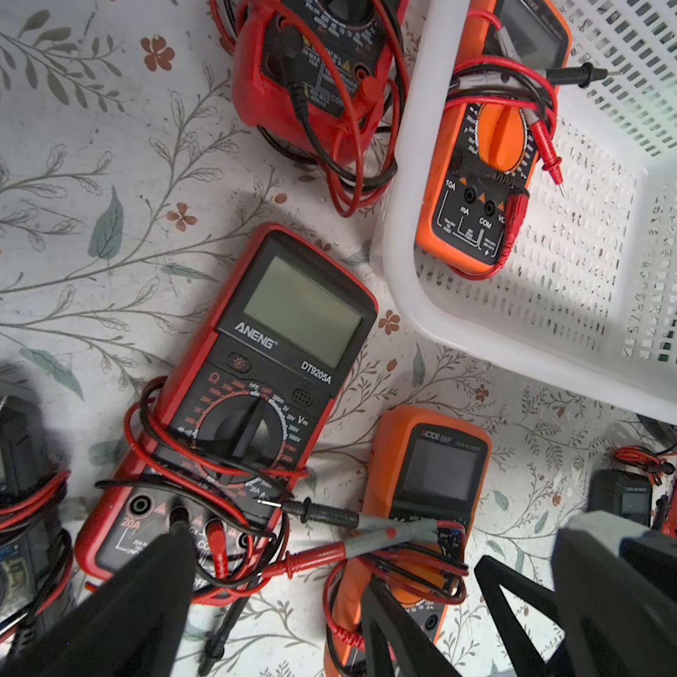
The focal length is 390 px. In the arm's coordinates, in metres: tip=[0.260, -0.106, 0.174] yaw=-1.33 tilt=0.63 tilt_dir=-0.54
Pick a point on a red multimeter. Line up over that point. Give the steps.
Red multimeter: at (247, 396)
Where the gripper would land: (261, 423)
Gap right in the picture ≈ -0.007 m
Gap up in the picture ≈ 0.014 m
Picture right, in the arm's axes = (cos(yaw), sin(yaw)) = (cos(-1.33), sin(-1.33)) = (0.238, -0.971)
Picture up, in the arm's axes = (-sin(yaw), cos(yaw)) = (0.971, 0.238)
Move = gap right · picture right + gap up · picture up = -0.007 · (0.238, -0.971) + 0.014 · (0.971, 0.238) = (0.012, 0.010) m
Goal = tip + move = (0.260, -0.106) + (0.012, 0.010) = (0.272, -0.096) m
Length of the move = √(0.012² + 0.010²) = 0.016 m
Lined up already (within 0.02 m)? 0.016 < 0.02, so yes
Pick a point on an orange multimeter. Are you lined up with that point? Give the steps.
Orange multimeter: at (431, 451)
Where the gripper would land: (261, 423)
Gap right in the picture ≈ 0.108 m
Gap up in the picture ≈ -0.030 m
Picture right, in the arm's axes = (cos(yaw), sin(yaw)) = (cos(-1.33), sin(-1.33)) = (0.238, -0.971)
Picture up, in the arm's axes = (-sin(yaw), cos(yaw)) = (0.971, 0.238)
Move = gap right · picture right + gap up · picture up = 0.108 · (0.238, -0.971) + (-0.030) · (0.971, 0.238) = (-0.003, -0.112) m
Goal = tip + move = (0.260, -0.106) + (-0.003, -0.112) = (0.257, -0.218) m
Length of the move = √((-0.003)² + (-0.112)²) = 0.112 m
Lined up (within 0.02 m)? 0.112 ≥ 0.02, so no
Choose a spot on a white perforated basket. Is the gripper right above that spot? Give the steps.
White perforated basket: at (626, 308)
Where the gripper would land: (261, 423)
Gap right in the picture ≈ 0.353 m
Gap up in the picture ≈ 0.058 m
Picture right, in the arm's axes = (cos(yaw), sin(yaw)) = (cos(-1.33), sin(-1.33)) = (0.238, -0.971)
Picture up, in the arm's axes = (-sin(yaw), cos(yaw)) = (0.971, 0.238)
Move = gap right · picture right + gap up · picture up = 0.353 · (0.238, -0.971) + 0.058 · (0.971, 0.238) = (0.140, -0.329) m
Goal = tip + move = (0.260, -0.106) + (0.140, -0.329) = (0.400, -0.435) m
Length of the move = √(0.140² + (-0.329)²) = 0.358 m
Lined up (within 0.02 m)? 0.358 ≥ 0.02, so no
